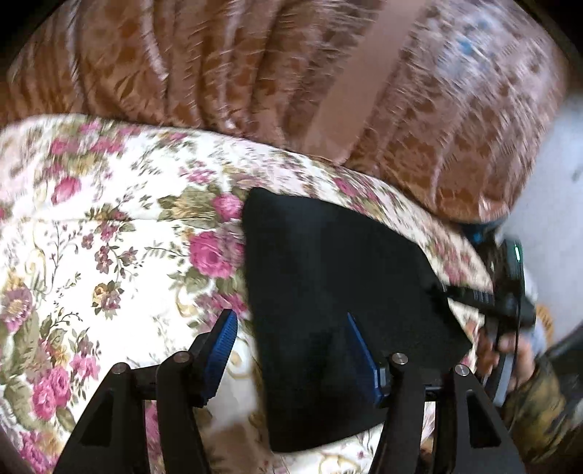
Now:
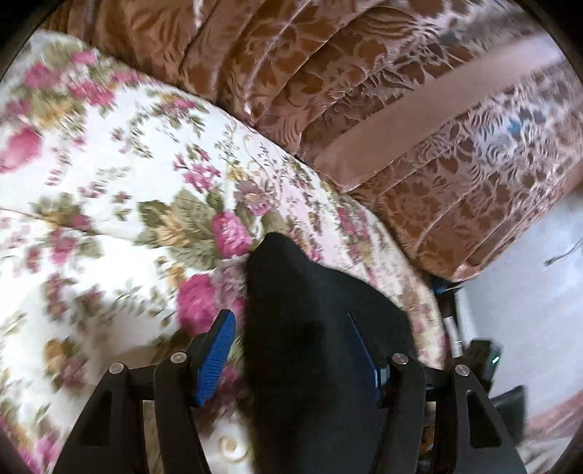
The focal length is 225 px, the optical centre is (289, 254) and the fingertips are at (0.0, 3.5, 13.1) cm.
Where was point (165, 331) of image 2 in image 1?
[181, 267]
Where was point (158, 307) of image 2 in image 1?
[175, 253]
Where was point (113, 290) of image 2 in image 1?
[144, 247]
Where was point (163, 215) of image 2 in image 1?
[174, 201]
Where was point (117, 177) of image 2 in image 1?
[139, 188]
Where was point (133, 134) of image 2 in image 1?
[145, 163]
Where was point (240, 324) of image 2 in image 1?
[241, 262]
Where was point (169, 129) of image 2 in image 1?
[170, 154]
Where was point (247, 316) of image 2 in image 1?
[247, 253]
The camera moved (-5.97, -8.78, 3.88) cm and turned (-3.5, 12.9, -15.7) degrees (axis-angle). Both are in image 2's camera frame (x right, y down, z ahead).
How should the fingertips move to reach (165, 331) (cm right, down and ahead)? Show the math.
Same point in image 1: (181, 267)
Lens distortion: too large to triangulate
Depth by eye ≈ 13.4 cm
Right of the camera ≈ -8.8 cm
Down from the camera ≈ 5.4 cm
Offset = (right, down, depth) - fingertips = (-8.8, 5.4, 13.4) - (0.0, 3.5, 13.1) = (-8.8, 1.9, 0.3) cm
Between the fingers? no
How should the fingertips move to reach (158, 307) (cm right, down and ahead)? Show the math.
Same point in image 1: (175, 253)
Lens distortion: too large to triangulate
Depth by eye ≈ 13.7 cm
Right of the camera ≈ -9.4 cm
Down from the camera ≈ 3.8 cm
Offset = (right, down, depth) - fingertips = (-9.4, 3.8, 13.7) - (0.0, 3.5, 13.1) = (-9.4, 0.3, 0.6) cm
Between the fingers? no
